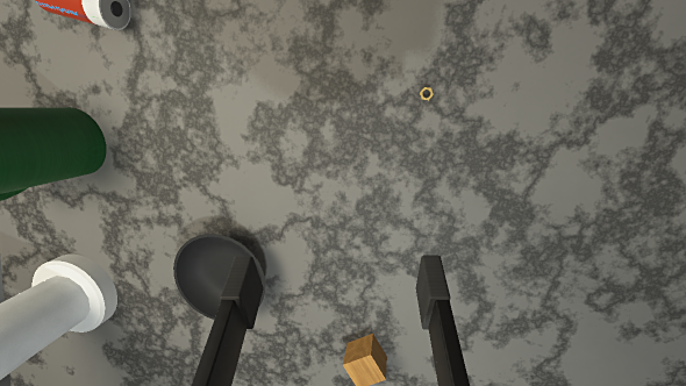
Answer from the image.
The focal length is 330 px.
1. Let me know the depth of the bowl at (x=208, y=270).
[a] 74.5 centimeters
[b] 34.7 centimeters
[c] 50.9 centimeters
[b]
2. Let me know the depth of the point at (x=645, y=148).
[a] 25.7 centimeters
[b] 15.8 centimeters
[a]
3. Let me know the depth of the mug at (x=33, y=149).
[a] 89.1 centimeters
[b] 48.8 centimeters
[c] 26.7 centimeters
[c]
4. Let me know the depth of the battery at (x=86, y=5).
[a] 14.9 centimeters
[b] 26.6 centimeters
[b]
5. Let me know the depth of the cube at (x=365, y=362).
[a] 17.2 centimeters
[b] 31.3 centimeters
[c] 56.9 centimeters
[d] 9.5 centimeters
[b]
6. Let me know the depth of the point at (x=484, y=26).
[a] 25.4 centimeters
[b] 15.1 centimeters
[a]
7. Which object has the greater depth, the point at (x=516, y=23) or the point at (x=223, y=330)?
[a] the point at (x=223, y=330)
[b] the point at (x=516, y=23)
[b]
